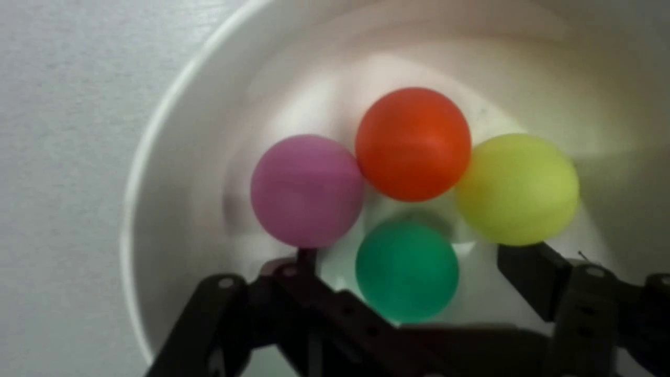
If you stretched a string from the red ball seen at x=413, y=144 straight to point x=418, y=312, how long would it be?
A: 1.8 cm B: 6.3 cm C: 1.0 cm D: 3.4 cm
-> B: 6.3 cm
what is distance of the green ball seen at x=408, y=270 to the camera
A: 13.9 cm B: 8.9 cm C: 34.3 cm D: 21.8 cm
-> A: 13.9 cm
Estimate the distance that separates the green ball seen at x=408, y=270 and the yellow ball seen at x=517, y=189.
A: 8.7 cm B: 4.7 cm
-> B: 4.7 cm
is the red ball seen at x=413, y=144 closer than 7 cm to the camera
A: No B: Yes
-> A: No
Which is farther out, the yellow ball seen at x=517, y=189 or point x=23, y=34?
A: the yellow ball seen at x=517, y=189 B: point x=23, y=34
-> B: point x=23, y=34
